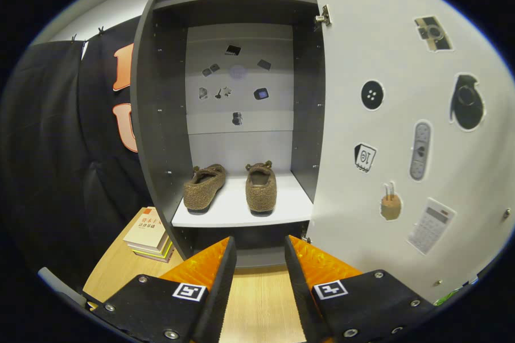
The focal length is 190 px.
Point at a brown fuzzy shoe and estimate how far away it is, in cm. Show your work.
Location: (261, 190)
Edge pixels: (246, 187), (276, 187)
Size in the image = 276 − 246 = 30 px
True size ≈ 7.1 cm
Distance = focal length × true size / size in the image = 190 × 7.1 / 30 = 45.0 cm
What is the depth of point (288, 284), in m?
0.450
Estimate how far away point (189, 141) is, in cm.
58.1
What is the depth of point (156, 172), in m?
0.343
